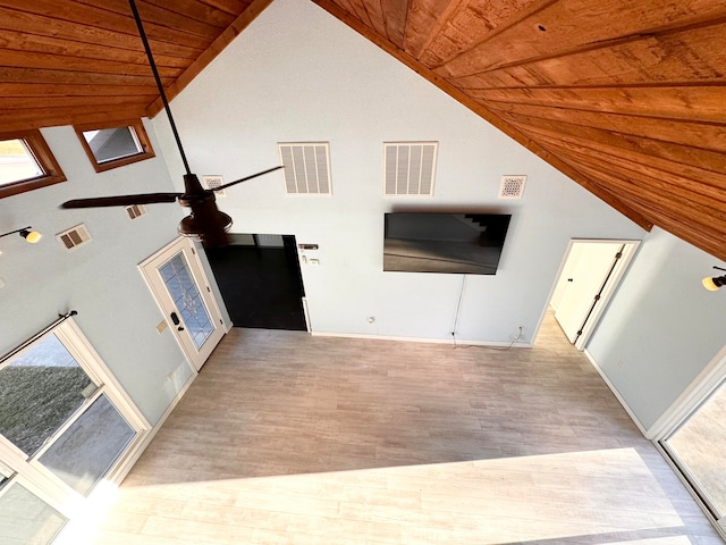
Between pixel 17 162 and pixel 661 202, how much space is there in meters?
4.97

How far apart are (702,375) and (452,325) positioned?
2.58 meters

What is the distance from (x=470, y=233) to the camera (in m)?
3.59

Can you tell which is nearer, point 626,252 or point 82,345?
point 82,345

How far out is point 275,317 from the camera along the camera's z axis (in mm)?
5062

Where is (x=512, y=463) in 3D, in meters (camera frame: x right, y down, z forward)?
(1.66, 2.13, 3.22)

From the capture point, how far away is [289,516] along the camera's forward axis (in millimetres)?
2854

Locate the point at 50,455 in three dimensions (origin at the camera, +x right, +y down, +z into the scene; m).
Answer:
(-3.05, 1.79, 2.82)

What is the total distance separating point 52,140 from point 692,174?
14.0 feet

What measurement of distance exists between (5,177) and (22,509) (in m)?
2.74

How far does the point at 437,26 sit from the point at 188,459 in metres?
4.54

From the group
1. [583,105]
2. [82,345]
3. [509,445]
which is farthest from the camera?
[509,445]

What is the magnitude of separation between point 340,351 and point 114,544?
120 inches

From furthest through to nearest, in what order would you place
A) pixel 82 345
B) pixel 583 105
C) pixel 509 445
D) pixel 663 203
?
pixel 509 445 → pixel 82 345 → pixel 663 203 → pixel 583 105

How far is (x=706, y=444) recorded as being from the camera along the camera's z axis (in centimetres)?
331

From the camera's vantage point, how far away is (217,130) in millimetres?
3342

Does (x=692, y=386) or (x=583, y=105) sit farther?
(x=692, y=386)

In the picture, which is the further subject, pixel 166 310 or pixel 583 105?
pixel 166 310

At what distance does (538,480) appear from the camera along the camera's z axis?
3074 millimetres

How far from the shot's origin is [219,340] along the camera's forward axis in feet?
15.9

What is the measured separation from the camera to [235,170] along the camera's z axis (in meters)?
3.55

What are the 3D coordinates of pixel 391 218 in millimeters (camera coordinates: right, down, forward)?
(360, -670, 3592)

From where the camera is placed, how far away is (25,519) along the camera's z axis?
247 cm
